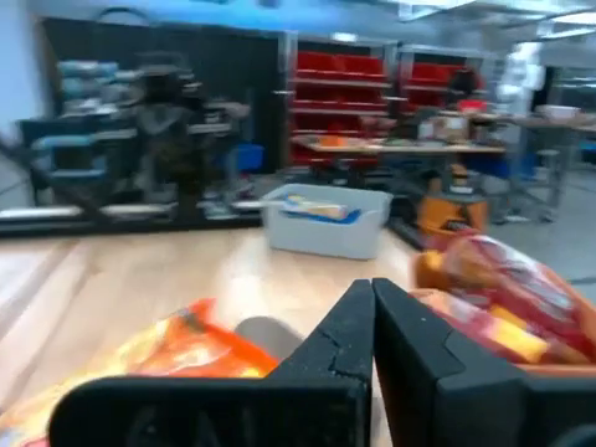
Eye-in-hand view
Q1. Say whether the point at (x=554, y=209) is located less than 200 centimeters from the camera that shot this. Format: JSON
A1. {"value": false}

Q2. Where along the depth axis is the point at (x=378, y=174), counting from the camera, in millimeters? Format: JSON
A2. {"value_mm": 3371}

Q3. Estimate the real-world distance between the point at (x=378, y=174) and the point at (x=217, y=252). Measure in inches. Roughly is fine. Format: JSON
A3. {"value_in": 114}

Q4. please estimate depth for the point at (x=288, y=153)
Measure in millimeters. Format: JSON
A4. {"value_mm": 3961}

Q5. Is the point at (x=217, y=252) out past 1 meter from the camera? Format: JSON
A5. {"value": false}

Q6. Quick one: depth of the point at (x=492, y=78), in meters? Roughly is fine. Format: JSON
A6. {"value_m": 4.19}

